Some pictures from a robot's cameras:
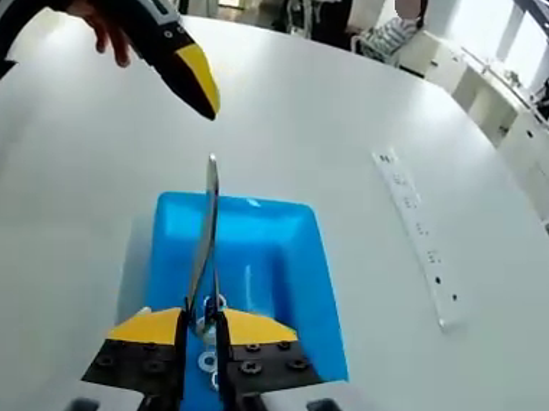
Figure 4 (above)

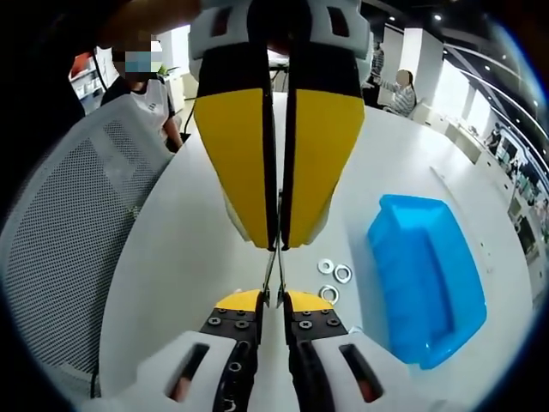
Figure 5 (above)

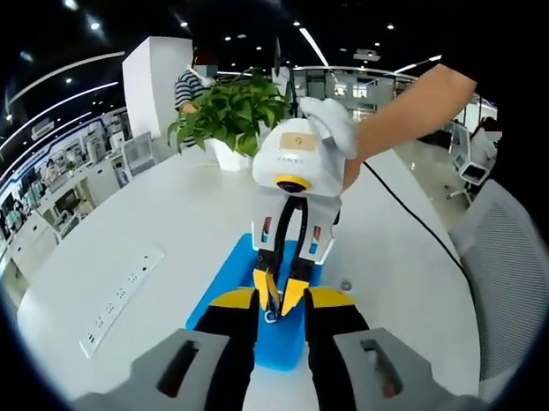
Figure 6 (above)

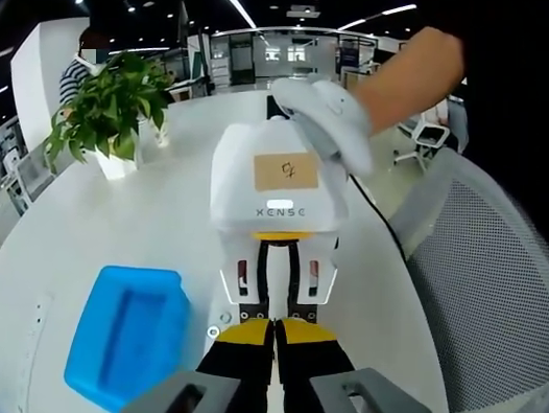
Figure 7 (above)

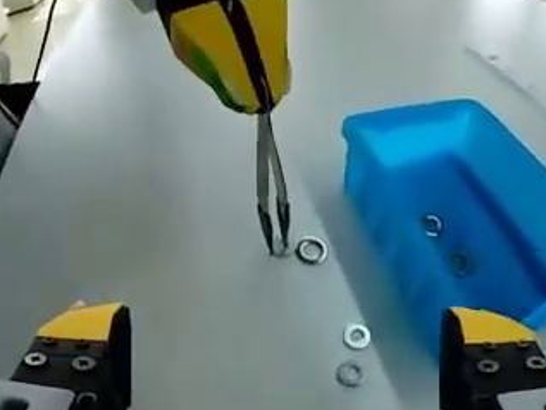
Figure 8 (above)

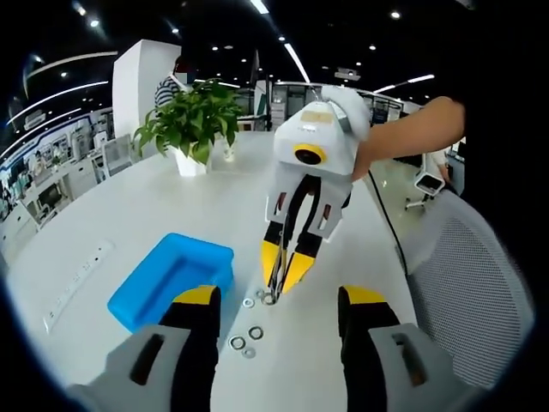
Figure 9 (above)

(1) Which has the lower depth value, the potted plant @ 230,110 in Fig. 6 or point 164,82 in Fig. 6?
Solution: The potted plant @ 230,110 in Fig. 6.
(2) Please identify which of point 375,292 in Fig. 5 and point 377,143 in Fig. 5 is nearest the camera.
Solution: Point 375,292 in Fig. 5.
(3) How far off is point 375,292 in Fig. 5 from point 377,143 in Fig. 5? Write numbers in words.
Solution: Thirty-four centimetres.
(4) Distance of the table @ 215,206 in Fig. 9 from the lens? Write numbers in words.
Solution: Forty-three centimetres.
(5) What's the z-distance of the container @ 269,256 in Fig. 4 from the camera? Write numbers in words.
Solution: Twenty-six centimetres.
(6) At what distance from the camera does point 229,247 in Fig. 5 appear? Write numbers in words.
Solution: Seventeen centimetres.
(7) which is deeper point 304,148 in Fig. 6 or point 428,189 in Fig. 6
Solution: Point 428,189 in Fig. 6.
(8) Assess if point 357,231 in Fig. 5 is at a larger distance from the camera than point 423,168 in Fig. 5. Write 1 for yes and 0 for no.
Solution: 0
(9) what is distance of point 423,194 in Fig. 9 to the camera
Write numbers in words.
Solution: Two hundred forty-three centimetres.
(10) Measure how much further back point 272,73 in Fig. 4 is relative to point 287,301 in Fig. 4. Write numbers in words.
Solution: Twenty-eight centimetres.
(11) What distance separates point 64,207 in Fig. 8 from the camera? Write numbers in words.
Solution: Twenty-five centimetres.
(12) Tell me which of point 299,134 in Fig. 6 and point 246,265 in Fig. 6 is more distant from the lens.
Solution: Point 246,265 in Fig. 6.
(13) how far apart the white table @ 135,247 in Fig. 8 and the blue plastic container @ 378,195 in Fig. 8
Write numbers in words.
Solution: Sixteen centimetres.
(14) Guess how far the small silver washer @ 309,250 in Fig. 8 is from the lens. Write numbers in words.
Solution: Twenty-two centimetres.
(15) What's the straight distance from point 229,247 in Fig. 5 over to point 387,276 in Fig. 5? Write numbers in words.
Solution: Sixteen centimetres.
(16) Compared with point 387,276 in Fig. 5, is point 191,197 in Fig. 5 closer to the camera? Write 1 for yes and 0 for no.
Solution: 0
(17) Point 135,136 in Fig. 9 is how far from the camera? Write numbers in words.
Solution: Forty-three centimetres.
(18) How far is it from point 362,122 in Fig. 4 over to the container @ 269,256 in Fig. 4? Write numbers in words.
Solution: Thirty-three centimetres.
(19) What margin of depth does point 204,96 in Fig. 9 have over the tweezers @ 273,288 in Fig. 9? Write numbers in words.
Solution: Thirty-one centimetres.
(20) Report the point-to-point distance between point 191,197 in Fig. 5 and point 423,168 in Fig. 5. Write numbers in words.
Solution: Forty-seven centimetres.
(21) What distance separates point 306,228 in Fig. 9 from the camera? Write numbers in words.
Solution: Eighteen centimetres.
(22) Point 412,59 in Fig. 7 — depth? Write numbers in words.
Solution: Sixteen centimetres.
